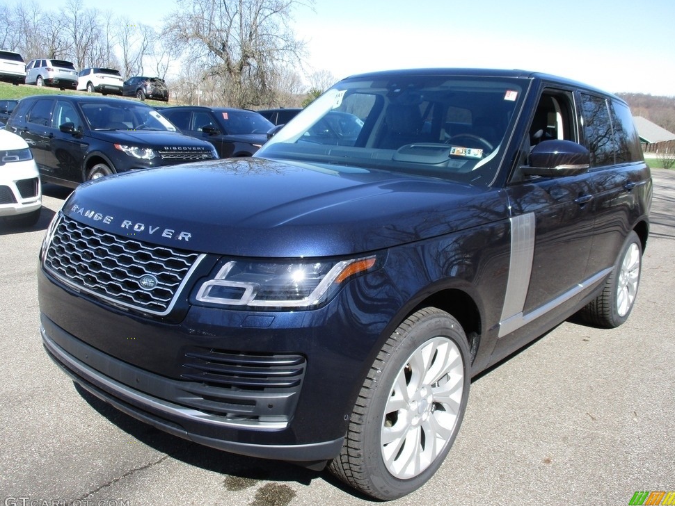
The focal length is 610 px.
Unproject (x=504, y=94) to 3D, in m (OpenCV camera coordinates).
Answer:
(0.95, -0.90, 3.45)

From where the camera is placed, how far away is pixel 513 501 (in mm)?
2656

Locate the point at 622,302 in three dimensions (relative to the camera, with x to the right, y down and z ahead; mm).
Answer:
(2367, 407, 5041)

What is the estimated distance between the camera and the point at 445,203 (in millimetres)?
2692

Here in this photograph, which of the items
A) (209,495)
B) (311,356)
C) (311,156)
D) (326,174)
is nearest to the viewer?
(311,356)

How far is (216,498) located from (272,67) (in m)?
34.2

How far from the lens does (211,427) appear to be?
219 cm

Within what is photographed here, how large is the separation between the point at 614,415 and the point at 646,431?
0.65ft

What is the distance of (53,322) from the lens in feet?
9.07

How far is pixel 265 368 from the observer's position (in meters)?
2.14

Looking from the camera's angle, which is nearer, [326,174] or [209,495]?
[209,495]

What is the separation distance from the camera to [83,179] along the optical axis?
9.40 meters

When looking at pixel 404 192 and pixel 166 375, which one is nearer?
pixel 166 375

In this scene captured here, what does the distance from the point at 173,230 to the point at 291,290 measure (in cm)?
52

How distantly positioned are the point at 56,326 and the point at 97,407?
28.6 inches

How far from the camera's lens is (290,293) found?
214 cm

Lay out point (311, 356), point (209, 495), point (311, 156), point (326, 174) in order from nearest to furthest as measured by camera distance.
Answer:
point (311, 356) → point (209, 495) → point (326, 174) → point (311, 156)

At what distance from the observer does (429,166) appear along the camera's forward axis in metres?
3.28

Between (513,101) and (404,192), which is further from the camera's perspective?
(513,101)

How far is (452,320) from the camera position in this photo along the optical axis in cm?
265

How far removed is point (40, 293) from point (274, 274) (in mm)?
1392

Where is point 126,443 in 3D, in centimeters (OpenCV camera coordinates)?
(-101, 92, 293)

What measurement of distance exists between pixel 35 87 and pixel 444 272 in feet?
136
